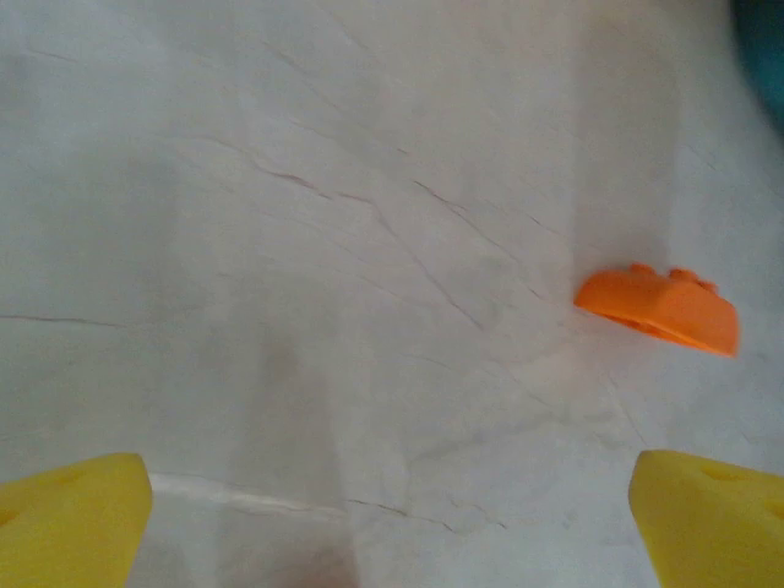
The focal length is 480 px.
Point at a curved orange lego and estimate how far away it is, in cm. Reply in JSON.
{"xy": [662, 306], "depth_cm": 15.8}
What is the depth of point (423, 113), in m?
0.139
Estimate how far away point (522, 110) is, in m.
0.156
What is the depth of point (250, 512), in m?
0.133
